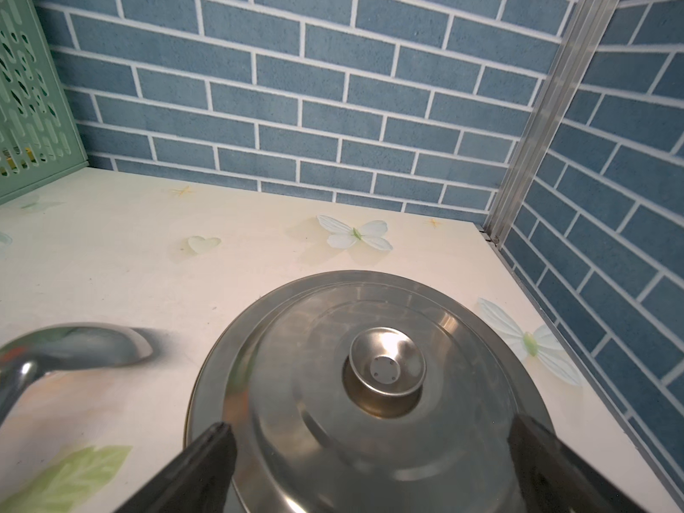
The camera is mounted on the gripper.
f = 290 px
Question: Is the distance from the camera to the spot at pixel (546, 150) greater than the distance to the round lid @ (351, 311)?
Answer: yes

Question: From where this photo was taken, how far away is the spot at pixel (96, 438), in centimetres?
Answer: about 17.8 centimetres

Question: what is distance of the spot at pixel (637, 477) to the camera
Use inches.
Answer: about 7.5 inches

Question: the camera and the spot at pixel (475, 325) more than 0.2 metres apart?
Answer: yes

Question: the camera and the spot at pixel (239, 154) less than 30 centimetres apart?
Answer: no

